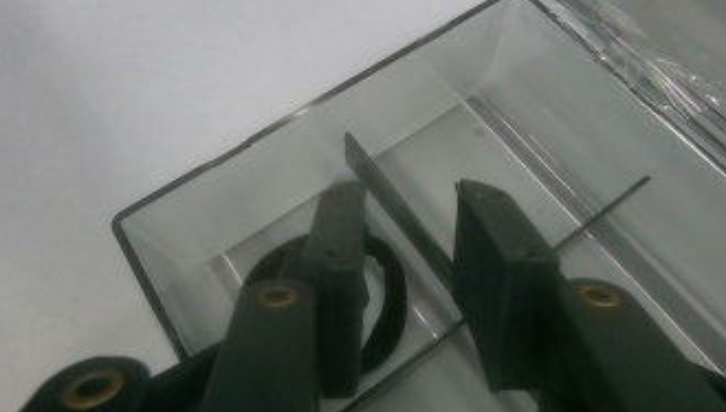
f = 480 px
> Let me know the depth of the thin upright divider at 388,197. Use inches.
5.9 inches.
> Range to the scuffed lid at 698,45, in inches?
6.8 inches.
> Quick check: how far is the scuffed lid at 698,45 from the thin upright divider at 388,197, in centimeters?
13.2 centimeters.
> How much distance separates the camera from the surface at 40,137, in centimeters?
17.0 centimeters.
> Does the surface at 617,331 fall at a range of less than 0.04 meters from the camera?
No.
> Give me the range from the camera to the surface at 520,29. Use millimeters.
138 millimeters.
